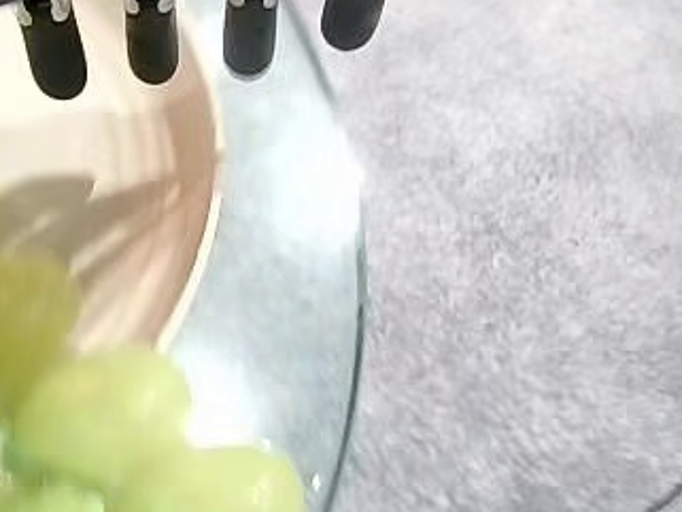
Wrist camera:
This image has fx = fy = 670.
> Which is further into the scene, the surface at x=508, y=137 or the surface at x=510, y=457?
The surface at x=508, y=137
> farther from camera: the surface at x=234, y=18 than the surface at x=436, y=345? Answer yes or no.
No
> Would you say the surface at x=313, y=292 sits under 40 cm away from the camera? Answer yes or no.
No
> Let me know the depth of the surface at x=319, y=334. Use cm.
61.8 cm
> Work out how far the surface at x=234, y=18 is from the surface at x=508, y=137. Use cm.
66.3 cm
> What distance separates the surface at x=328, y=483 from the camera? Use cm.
58.2 cm
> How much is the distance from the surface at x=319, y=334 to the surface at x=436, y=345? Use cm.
11.7 cm
